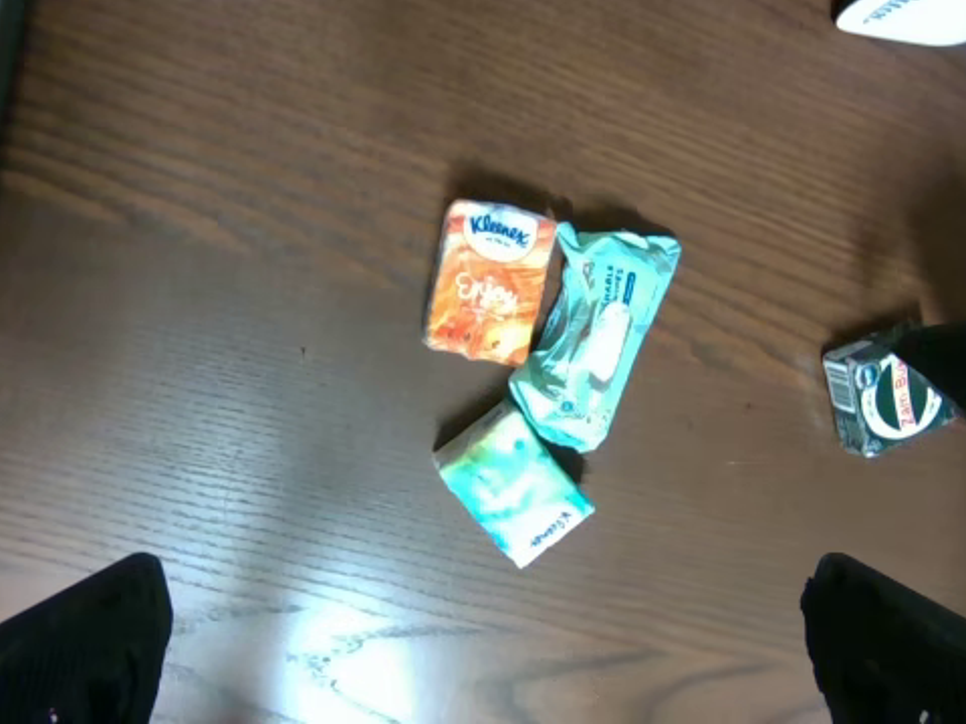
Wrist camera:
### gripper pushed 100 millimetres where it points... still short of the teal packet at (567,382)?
Yep.

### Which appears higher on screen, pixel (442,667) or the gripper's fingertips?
The gripper's fingertips are higher in the picture.

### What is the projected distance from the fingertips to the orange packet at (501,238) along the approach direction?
Something like 234 millimetres.

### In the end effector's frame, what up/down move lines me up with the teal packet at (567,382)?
It's 81 millimetres down in the gripper's frame.

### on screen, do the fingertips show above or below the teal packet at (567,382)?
In the picture, the fingertips are below the teal packet at (567,382).

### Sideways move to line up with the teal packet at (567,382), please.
My estimate is 43 millimetres right.

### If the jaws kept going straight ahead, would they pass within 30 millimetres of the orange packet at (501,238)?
Yep.

